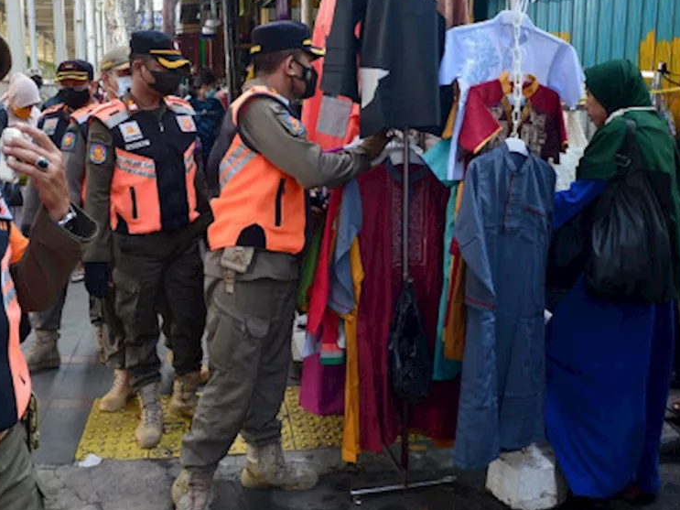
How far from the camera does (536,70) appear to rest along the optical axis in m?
3.52

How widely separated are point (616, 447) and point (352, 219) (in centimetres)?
164

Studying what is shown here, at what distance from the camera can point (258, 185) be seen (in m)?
3.48

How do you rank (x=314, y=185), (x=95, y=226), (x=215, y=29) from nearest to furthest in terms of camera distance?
(x=95, y=226) < (x=314, y=185) < (x=215, y=29)

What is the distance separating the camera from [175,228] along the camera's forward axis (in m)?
4.42

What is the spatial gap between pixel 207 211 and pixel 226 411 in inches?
58.8

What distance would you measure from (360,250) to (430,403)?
0.90 metres

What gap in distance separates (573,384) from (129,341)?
2.52 meters

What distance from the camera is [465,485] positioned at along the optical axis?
13.1ft

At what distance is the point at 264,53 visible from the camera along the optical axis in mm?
3616

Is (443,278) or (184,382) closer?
(443,278)

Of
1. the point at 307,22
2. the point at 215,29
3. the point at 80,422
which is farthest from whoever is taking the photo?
the point at 215,29

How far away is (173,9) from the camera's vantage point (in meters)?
18.5

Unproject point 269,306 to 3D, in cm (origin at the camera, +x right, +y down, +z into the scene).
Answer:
(-34, 24, 359)

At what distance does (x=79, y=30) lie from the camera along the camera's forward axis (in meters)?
19.9

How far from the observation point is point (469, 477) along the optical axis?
4.09 meters

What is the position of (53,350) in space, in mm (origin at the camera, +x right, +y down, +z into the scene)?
(-2170, 720, 5677)

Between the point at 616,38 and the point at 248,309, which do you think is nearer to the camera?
the point at 248,309

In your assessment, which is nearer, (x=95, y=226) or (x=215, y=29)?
(x=95, y=226)

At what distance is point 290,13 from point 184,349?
180 inches

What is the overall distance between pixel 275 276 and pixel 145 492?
1.36m

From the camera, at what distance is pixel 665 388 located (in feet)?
12.5

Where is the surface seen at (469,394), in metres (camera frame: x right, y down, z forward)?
(0.57, 0.62, 3.43)
